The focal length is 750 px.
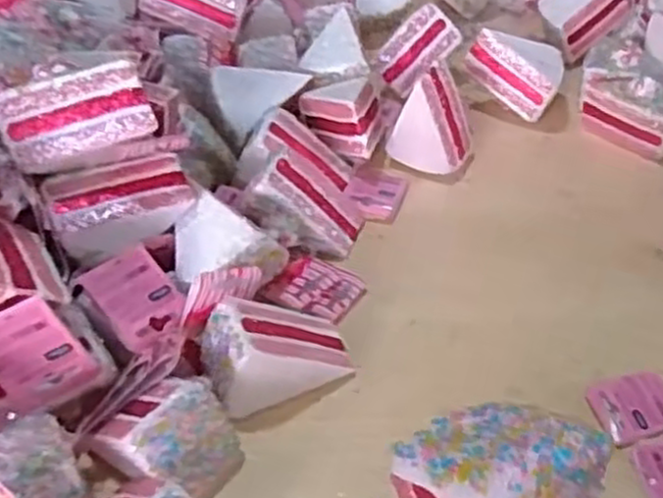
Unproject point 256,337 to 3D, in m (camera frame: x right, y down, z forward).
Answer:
(-0.042, 0.053, 0.464)

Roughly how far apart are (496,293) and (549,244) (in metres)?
0.072

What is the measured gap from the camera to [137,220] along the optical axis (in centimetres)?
52.7

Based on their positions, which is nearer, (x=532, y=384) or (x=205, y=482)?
(x=205, y=482)

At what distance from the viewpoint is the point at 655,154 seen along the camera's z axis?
64.6cm

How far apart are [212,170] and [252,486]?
0.883 ft

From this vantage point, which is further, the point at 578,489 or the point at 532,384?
the point at 532,384

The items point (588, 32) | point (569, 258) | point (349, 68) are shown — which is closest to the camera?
point (569, 258)

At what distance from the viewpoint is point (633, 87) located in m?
0.641

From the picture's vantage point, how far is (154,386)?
1.500ft

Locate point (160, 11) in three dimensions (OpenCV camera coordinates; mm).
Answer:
(-148, -214, 732)

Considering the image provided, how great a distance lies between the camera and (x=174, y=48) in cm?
68.3

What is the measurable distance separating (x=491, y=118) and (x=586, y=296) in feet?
0.765

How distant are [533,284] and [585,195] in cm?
11.8

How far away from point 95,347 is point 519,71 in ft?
1.386

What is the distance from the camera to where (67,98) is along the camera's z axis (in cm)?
50.0

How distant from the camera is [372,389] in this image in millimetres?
507

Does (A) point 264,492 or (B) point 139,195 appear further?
(B) point 139,195

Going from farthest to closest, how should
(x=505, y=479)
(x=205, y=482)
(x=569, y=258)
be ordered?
1. (x=569, y=258)
2. (x=205, y=482)
3. (x=505, y=479)

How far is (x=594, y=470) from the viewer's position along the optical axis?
0.245 meters

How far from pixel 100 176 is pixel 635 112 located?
0.435 meters

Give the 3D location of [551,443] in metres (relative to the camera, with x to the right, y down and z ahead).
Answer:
(0.073, 0.064, 0.238)

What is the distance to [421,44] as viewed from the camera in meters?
0.718
